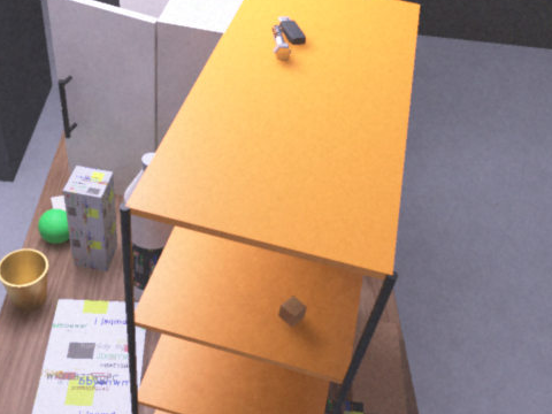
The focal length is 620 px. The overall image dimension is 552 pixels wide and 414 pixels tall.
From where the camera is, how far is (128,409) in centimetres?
95.1

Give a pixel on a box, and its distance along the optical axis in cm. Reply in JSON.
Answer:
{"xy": [91, 217], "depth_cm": 105.4}

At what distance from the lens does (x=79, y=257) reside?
1133 mm

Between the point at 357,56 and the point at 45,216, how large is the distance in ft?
2.412

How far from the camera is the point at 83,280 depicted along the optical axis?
44.59 inches

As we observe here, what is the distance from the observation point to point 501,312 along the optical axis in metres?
2.093

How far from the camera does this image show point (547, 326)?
207.9 cm

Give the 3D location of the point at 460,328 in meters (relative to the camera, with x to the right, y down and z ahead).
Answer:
(0.585, 0.386, 2.022)

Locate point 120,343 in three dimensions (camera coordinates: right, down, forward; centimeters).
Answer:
(-26.0, 22.7, 102.9)

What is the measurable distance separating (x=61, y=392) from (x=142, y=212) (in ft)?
2.024

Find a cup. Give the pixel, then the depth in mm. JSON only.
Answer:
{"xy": [23, 273], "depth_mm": 1080}

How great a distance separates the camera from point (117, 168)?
4.074ft

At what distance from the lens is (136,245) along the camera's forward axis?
3.309ft

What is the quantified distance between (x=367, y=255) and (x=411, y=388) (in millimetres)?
692

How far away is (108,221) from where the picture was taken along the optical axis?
3.591ft
